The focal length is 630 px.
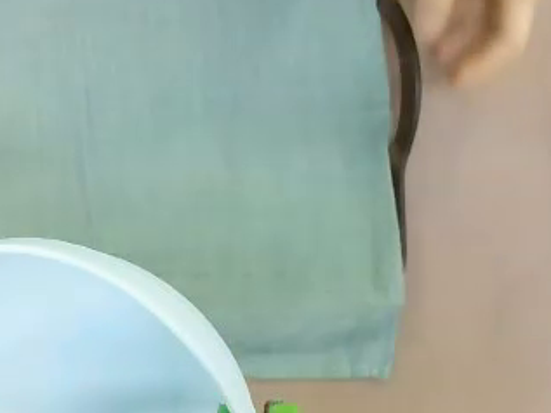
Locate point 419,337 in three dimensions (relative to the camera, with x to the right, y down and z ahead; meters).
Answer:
(0.101, 0.090, 0.423)

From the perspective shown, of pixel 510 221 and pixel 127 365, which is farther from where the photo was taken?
pixel 510 221

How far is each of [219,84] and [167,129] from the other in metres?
0.04

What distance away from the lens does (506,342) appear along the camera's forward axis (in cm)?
42.2

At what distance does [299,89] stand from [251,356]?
0.600ft

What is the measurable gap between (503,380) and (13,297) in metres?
0.38

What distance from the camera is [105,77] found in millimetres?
403

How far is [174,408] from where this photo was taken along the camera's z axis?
0.15m

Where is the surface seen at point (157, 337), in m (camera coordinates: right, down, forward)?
(-0.028, 0.031, 0.145)

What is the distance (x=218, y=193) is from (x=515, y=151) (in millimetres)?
203

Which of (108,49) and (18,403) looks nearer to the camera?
(18,403)

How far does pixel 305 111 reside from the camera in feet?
1.33

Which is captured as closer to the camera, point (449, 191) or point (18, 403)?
point (18, 403)

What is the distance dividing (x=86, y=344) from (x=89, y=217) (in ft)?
0.90

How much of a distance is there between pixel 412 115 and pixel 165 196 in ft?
0.55

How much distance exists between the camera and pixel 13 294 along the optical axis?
144mm

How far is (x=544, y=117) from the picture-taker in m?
0.41

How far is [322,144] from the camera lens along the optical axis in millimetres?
406

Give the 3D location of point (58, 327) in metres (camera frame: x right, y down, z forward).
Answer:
(-0.054, 0.030, 0.148)

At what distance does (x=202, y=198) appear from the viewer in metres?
0.41

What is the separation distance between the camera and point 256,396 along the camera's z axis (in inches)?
16.87
